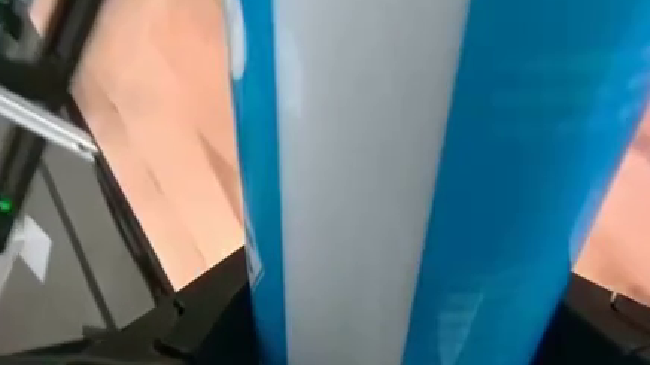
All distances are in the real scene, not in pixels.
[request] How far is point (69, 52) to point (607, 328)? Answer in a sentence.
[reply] The distance is about 619 millimeters.
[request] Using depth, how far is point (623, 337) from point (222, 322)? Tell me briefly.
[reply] Close to 53 millimeters.
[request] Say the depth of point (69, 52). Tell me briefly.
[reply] Roughly 555 millimeters.
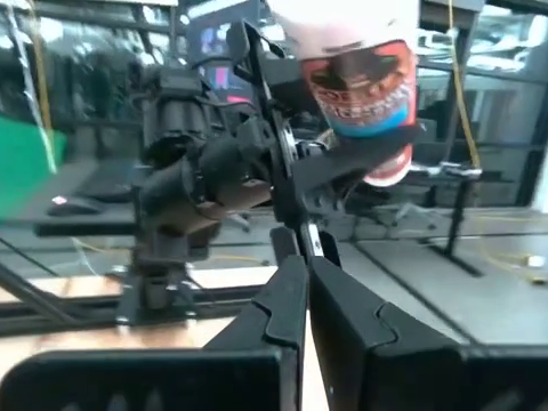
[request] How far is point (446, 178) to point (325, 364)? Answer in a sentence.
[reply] The distance is about 3046 millimeters.
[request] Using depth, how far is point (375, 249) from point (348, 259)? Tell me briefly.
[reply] Close to 383 millimeters.
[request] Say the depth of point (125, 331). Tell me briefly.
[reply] Roughly 592 millimeters.
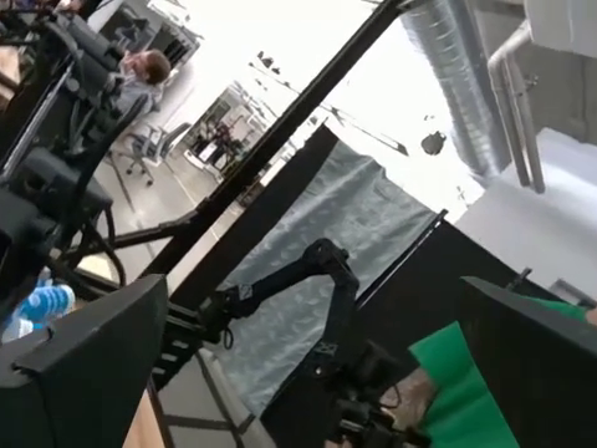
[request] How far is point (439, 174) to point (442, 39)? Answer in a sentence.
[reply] The distance is about 1382 millimeters.
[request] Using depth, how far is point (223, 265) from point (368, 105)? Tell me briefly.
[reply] Close to 2670 millimeters.
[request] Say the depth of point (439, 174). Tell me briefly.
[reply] Roughly 3894 millimeters.
